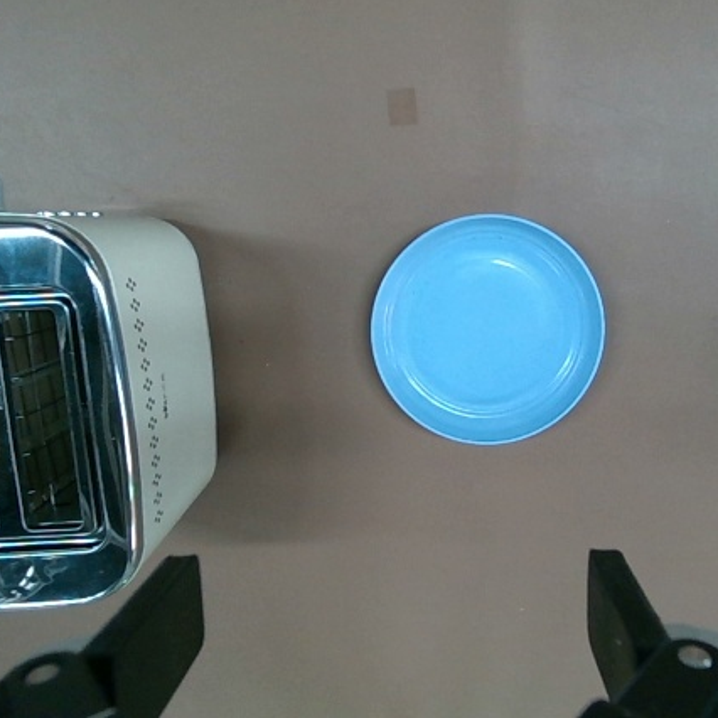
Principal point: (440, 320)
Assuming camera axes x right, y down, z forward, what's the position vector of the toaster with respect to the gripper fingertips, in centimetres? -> (-20.4, -7.1, 21.8)
